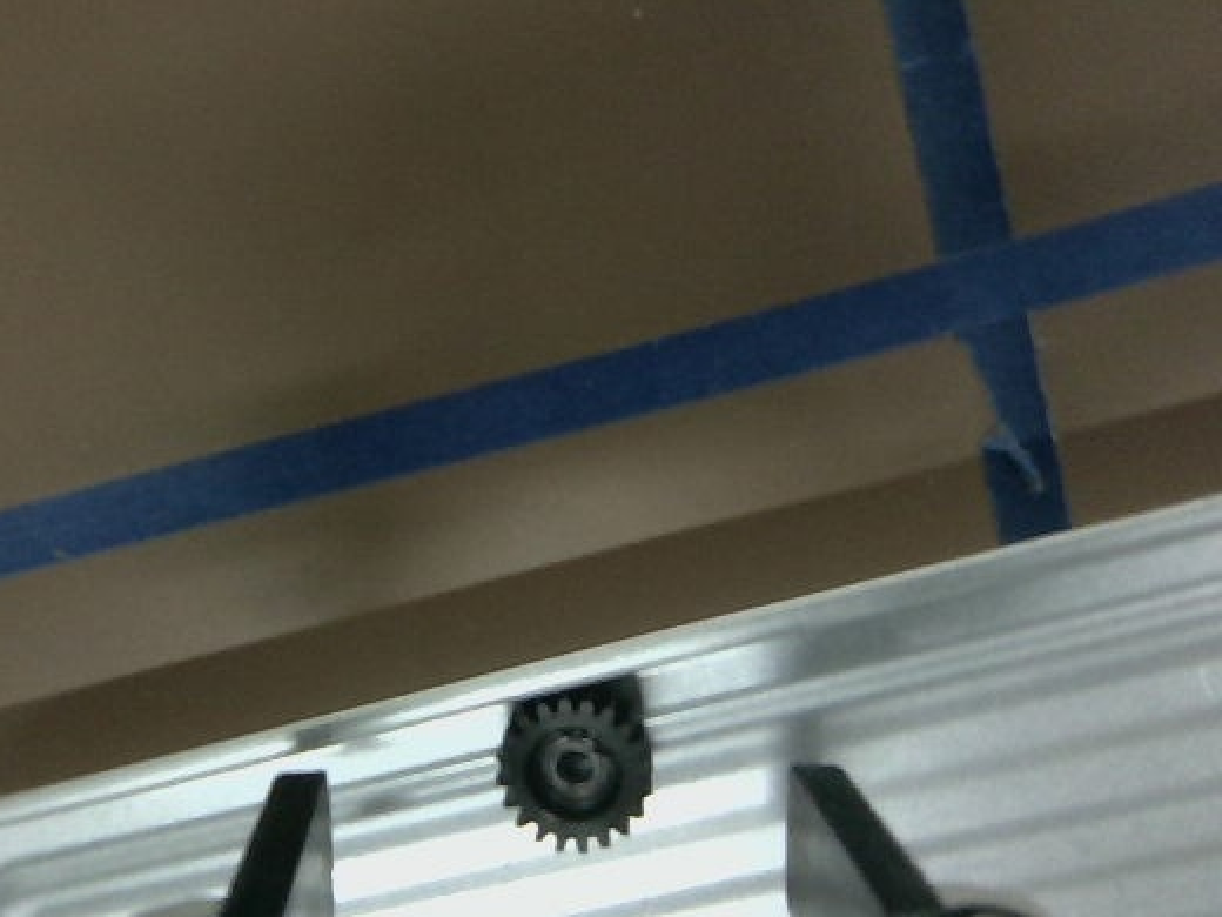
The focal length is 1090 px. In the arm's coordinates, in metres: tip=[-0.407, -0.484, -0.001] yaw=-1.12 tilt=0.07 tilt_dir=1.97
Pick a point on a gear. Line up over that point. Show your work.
Gear: at (576, 762)
Where the gripper would land: (555, 821)
Offset right in the image ≈ 0.003 m
Offset up in the image ≈ 0.012 m
Image right, in the arm's axes = (cos(yaw), sin(yaw)) = (cos(-1.12), sin(-1.12)) = (0.436, -0.900)
Image up, in the arm's axes = (-sin(yaw), cos(yaw)) = (0.900, 0.436)
Move = offset right * image right + offset up * image up = 0.003 * (0.436, -0.900) + 0.012 * (0.900, 0.436) = (0.012, 0.003) m
Goal = tip + move = (-0.407, -0.484) + (0.012, 0.003) = (-0.395, -0.481) m
Distance to move = sqrt(0.012^2 + 0.003^2) = 0.012 m
Already lined up (within 0.02 m)? 0.012 < 0.02, so yes
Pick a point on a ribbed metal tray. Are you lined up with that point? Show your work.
Ribbed metal tray: at (1021, 699)
Where the gripper would land: (555, 821)
Offset right in the image ≈ 0.066 m
Offset up in the image ≈ 0.018 m
Image right, in the arm's axes = (cos(yaw), sin(yaw)) = (cos(-1.12), sin(-1.12)) = (0.436, -0.900)
Image up, in the arm's axes = (-sin(yaw), cos(yaw)) = (0.900, 0.436)
Move = offset right * image right + offset up * image up = 0.066 * (0.436, -0.900) + 0.018 * (0.900, 0.436) = (0.045, -0.052) m
Goal = tip + move = (-0.407, -0.484) + (0.045, -0.052) = (-0.362, -0.536) m
Distance to move = sqrt(0.045^2 + (-0.052)^2) = 0.069 m
Lined up (within 0.02 m)? 0.069 >= 0.02, so no
